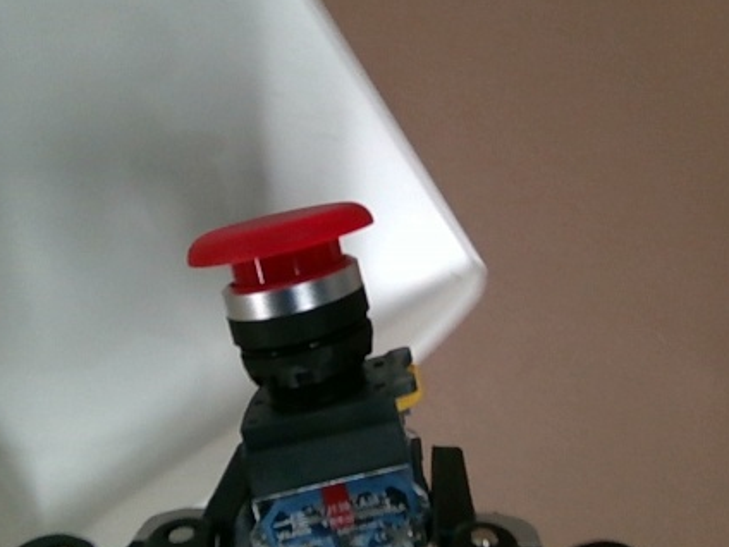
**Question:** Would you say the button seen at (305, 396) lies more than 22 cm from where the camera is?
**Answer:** no

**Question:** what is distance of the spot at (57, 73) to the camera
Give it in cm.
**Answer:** 26.1 cm

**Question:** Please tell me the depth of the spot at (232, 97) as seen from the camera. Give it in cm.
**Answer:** 26.7 cm

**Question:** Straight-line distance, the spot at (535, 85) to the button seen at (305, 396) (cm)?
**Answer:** 33.2 cm

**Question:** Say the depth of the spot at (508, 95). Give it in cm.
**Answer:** 41.1 cm

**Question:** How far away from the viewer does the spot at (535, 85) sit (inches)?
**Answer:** 16.2 in

